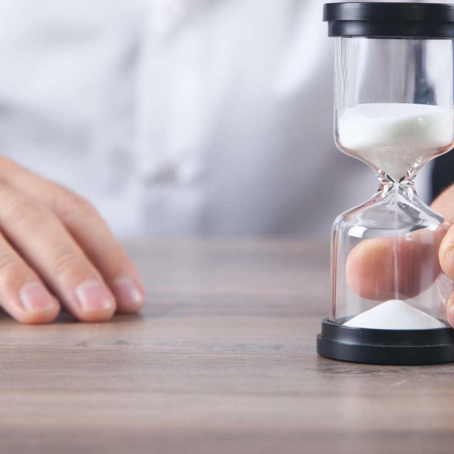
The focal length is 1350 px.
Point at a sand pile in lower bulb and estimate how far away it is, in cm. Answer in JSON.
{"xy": [394, 318], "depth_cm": 41.9}
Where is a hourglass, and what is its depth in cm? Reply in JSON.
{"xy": [394, 146], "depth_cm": 40.3}
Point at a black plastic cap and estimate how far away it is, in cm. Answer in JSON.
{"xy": [399, 19], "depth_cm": 40.1}
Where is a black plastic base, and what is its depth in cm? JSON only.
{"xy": [389, 346], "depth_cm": 41.3}
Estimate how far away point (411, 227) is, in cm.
43.0
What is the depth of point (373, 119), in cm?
40.3
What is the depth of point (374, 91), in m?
0.411
